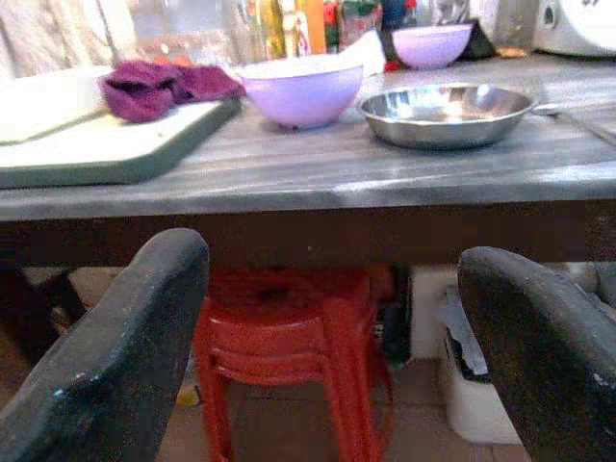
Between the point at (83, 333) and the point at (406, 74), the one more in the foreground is the point at (83, 333).
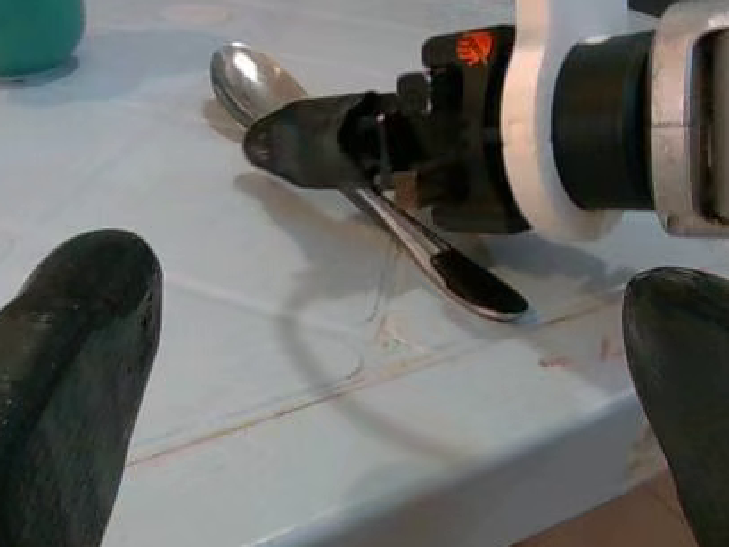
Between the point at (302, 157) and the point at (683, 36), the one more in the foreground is the point at (683, 36).
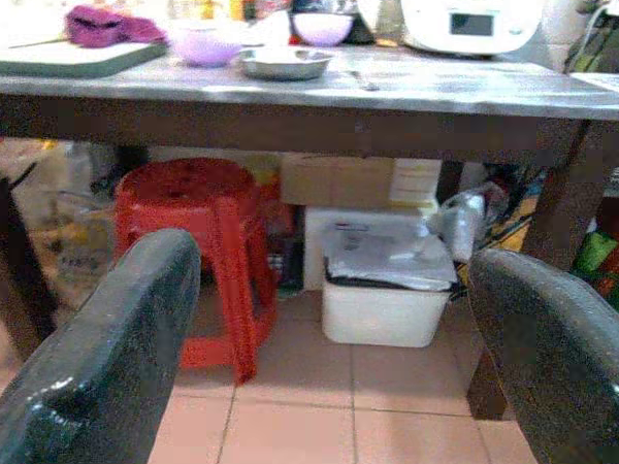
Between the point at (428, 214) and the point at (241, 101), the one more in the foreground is the point at (241, 101).
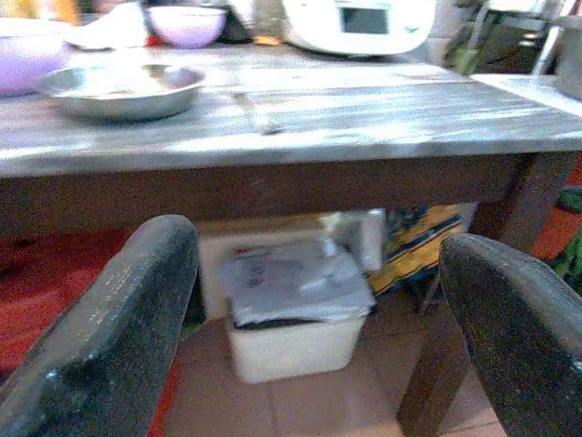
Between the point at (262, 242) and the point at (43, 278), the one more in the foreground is the point at (43, 278).
